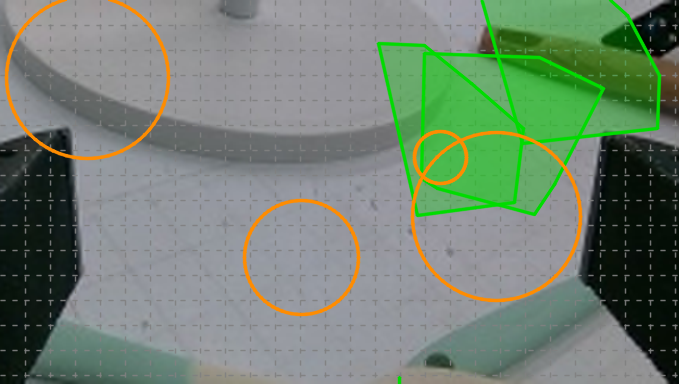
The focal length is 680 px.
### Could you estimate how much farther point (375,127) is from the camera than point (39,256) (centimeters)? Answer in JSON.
{"result_cm": 17.5}

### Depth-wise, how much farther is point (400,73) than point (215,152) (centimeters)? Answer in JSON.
{"result_cm": 6.1}

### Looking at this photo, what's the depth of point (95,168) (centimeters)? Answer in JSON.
{"result_cm": 22.3}

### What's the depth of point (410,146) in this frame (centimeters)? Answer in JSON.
{"result_cm": 27.9}

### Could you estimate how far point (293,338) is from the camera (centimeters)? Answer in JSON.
{"result_cm": 18.9}

